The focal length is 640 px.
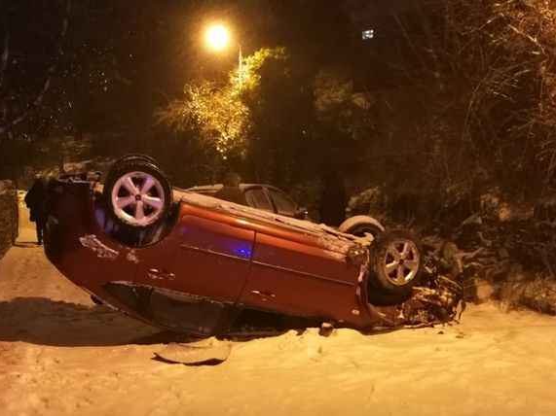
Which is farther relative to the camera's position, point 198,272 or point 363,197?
point 363,197

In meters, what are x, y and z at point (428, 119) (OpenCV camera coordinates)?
(3.28, -1.93, 13.81)

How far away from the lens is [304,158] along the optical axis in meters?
19.9

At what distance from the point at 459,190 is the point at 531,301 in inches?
127

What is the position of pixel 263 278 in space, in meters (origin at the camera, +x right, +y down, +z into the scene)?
(-0.15, 0.72, 6.54)

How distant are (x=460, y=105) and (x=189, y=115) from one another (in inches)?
420

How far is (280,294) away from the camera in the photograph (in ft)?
21.8

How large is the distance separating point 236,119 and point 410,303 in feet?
43.6

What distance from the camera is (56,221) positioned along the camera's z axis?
20.6 feet

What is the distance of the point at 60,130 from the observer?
27.9m

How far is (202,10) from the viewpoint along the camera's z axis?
2099 centimetres

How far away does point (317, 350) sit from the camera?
21.1 ft

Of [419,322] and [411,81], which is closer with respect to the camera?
[419,322]

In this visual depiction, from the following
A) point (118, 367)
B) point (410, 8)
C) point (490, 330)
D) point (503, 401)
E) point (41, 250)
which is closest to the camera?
point (503, 401)

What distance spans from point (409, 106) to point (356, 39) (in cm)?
569

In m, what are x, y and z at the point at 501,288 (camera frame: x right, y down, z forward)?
(3.25, 1.17, 9.22)

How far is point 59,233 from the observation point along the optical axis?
620 centimetres

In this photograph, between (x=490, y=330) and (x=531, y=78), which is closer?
(x=490, y=330)

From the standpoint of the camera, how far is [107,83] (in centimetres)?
1260

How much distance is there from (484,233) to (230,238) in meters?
5.34

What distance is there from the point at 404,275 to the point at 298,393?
2.68 meters

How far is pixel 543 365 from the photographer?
226 inches

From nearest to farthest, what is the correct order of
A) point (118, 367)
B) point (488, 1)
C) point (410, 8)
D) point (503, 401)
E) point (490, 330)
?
point (503, 401), point (118, 367), point (490, 330), point (488, 1), point (410, 8)
